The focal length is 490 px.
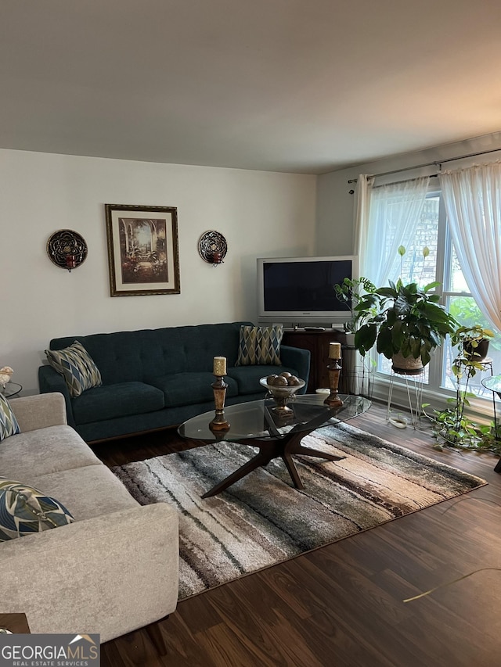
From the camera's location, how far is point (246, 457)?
12.0 ft

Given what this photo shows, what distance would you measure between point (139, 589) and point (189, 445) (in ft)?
7.71

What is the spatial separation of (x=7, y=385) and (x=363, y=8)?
3.46 m

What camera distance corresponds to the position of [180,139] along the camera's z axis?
12.6 feet

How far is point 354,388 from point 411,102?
3030 mm

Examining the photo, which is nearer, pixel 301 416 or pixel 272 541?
pixel 272 541

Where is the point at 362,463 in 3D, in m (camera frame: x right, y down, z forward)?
(0.81, 0.94, 3.53)

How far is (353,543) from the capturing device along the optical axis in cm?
255

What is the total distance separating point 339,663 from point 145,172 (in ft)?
13.8

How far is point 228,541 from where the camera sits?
255 centimetres

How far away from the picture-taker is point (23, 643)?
1159 millimetres

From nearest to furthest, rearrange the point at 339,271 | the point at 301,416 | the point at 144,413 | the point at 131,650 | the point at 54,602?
1. the point at 54,602
2. the point at 131,650
3. the point at 301,416
4. the point at 144,413
5. the point at 339,271

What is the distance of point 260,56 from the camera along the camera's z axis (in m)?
2.30

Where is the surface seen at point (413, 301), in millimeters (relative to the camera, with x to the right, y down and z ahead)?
(1379, -271, 4113)

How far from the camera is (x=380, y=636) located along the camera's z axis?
1.91 m

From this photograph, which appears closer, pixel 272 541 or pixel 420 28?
pixel 420 28

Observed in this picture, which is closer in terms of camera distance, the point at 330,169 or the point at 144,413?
the point at 144,413

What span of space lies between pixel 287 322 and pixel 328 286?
22.8 inches

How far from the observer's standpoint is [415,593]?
2162 mm

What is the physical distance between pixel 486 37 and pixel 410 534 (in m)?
2.44

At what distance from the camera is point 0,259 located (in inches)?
162

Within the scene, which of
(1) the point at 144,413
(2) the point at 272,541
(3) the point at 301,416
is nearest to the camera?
(2) the point at 272,541

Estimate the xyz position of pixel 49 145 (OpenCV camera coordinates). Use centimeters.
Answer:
(-164, -153, 397)
